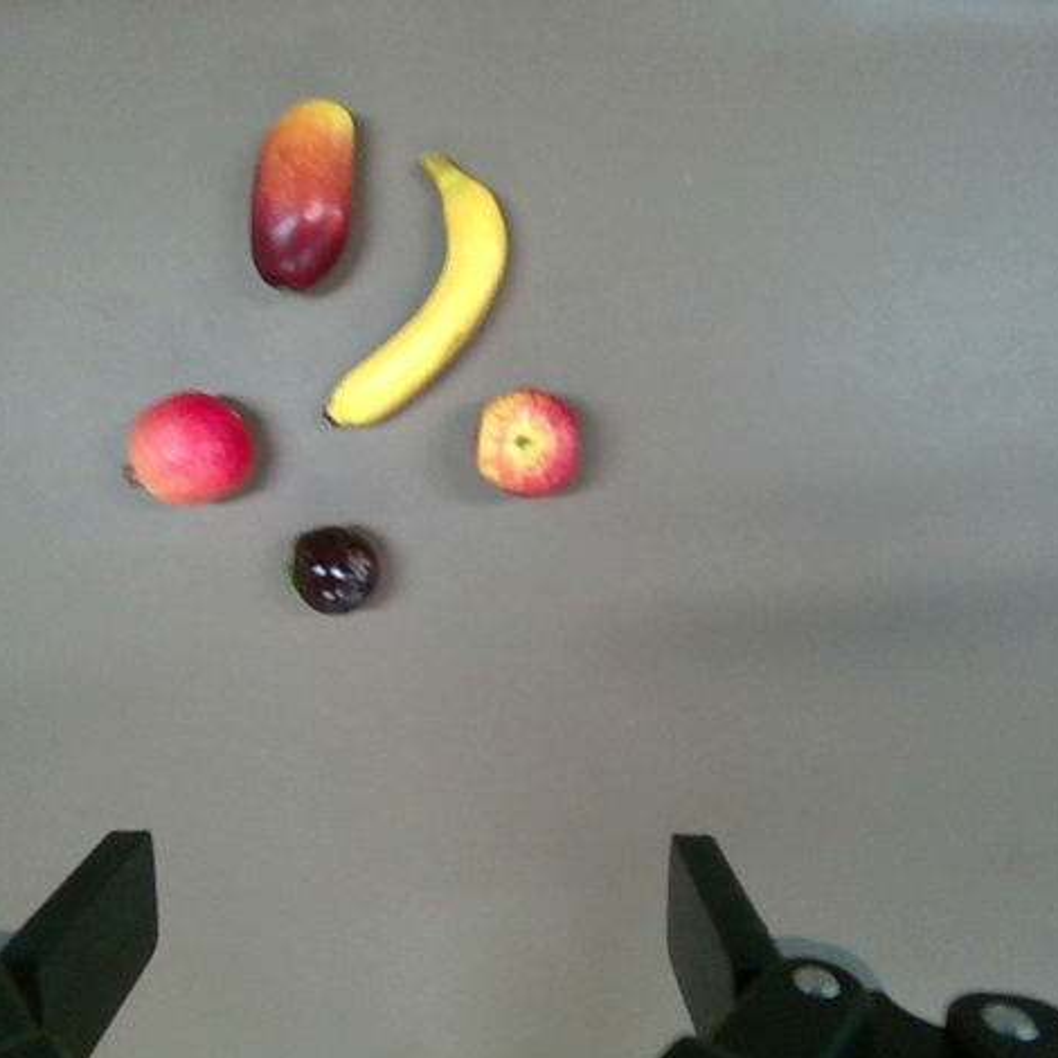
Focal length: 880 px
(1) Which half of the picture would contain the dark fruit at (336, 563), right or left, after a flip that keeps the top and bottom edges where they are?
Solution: right
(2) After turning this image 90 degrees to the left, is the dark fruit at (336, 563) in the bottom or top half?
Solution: bottom
